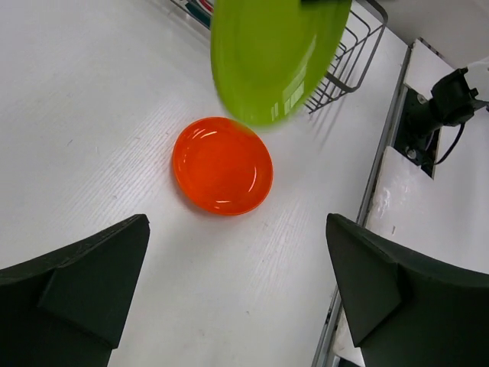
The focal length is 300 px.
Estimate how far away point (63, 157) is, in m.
0.361
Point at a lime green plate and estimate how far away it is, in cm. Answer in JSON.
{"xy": [275, 53], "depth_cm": 22.1}
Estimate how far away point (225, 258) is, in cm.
40.1
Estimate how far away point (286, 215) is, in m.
0.461
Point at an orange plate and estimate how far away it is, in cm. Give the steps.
Location: (222, 165)
Edge pixels: (171, 166), (272, 166)
Size in the image = 272 − 171 = 101 px
Physical size ≈ 15.2 cm
Distance = focal length × physical size ÷ size in the image = 300 × 15.2 ÷ 101 = 45.1 cm
